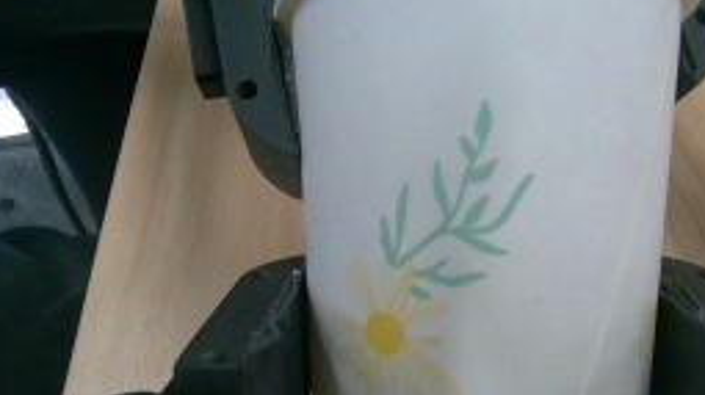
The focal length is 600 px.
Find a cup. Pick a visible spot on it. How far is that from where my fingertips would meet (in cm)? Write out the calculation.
Where the fingertips would meet: at (469, 299), depth ~ 11.2 cm
Cup: at (485, 45), depth ~ 6.7 cm
Forward = object depth - fingertip depth = 6.7 - 11.2 = -4.5 cm
Right of the fingertips ~ -0.2 cm
Down from the fingertips ~ -3.1 cm
Total distance = sqrt(forward**2 + right**2 + down**2) = sqrt((-4.5)**2 + (-0.2)**2 + (-3.1)**2) = 5.5 cm
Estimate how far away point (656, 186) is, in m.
0.08
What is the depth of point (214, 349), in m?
0.07
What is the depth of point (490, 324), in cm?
7.3
